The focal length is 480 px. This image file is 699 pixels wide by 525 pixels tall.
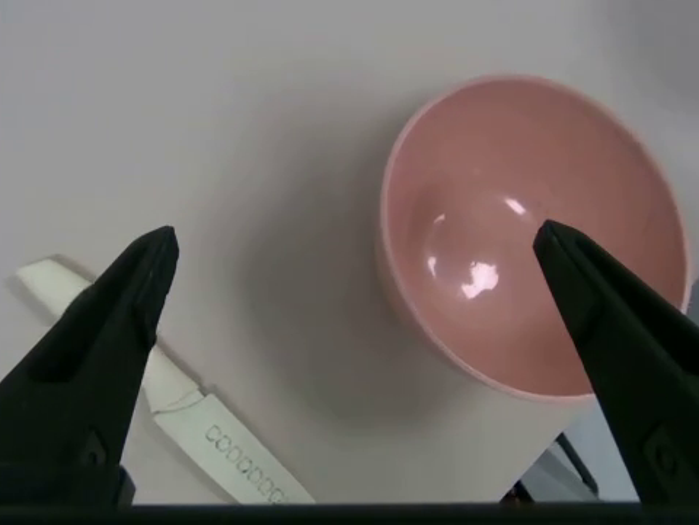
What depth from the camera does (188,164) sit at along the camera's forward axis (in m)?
0.241

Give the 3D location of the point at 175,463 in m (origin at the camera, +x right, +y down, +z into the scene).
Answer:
(-0.077, 0.089, 0.206)

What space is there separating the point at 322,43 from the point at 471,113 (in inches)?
3.97

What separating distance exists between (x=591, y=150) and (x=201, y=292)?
0.205 meters

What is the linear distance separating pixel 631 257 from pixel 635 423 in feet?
0.574

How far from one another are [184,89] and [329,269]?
123 millimetres

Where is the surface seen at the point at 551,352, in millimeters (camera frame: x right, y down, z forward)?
(99, 44, 239)

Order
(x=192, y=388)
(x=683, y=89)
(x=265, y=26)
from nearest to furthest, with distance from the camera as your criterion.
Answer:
(x=192, y=388), (x=265, y=26), (x=683, y=89)

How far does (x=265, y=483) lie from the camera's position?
0.216 m

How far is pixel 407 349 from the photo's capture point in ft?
0.824

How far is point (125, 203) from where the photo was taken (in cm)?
22.8

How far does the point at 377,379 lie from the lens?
24.4cm

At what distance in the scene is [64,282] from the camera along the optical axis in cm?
21.2

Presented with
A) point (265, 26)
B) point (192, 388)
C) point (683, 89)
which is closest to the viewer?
point (192, 388)

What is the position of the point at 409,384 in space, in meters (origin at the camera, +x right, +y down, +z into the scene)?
(0.031, 0.063, 0.248)

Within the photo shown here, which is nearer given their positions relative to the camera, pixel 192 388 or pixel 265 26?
pixel 192 388

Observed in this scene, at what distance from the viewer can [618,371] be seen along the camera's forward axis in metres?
0.098

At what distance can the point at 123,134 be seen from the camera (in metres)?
0.235

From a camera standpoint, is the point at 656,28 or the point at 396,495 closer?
the point at 396,495

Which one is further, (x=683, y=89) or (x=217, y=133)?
(x=683, y=89)

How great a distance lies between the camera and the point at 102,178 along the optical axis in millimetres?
228

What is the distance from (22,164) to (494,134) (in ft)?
0.769
